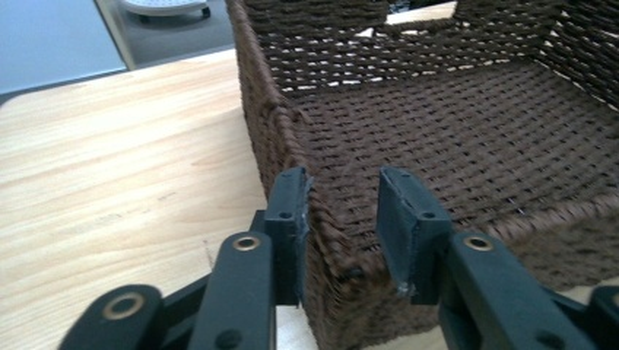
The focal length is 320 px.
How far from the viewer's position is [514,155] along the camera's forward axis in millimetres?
275

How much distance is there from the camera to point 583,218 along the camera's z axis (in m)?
0.12

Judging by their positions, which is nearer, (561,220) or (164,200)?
(561,220)

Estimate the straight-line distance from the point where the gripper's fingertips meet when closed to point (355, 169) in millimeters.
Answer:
148

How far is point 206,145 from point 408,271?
0.845ft

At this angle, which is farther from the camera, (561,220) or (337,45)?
(337,45)

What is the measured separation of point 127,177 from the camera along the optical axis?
0.889 ft

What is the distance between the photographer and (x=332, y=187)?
9.75 inches

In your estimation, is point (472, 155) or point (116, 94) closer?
point (472, 155)

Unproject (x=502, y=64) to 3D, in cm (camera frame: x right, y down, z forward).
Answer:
(22.7, -12.8, 36.5)

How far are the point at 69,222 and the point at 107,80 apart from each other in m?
0.19

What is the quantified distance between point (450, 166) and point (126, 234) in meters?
0.26

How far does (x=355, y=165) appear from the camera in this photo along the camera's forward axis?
0.26 metres

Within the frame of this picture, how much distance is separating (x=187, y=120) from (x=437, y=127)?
244 millimetres

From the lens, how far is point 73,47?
1179 mm

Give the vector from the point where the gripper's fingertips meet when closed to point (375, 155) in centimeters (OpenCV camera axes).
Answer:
(4.6, -2.3, 15.5)

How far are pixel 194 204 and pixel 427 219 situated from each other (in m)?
0.22

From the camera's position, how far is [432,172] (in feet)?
0.84

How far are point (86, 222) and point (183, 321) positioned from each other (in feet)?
0.75

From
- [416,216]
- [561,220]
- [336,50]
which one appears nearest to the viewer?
[416,216]

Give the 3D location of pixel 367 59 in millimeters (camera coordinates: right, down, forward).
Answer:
(59, -116, 316)

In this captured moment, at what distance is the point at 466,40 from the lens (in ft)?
1.11

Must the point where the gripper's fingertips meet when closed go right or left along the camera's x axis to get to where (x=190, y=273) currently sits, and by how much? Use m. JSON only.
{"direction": "left", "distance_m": 0.092}

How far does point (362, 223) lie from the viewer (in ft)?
0.75

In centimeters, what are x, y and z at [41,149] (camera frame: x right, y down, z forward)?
(-24.6, -2.3, 28.9)

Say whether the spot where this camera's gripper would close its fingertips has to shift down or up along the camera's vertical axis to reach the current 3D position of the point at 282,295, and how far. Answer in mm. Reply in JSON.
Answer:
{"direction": "down", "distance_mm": 23}

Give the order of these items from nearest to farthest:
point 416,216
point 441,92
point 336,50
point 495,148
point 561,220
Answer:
point 416,216 < point 561,220 < point 495,148 < point 336,50 < point 441,92
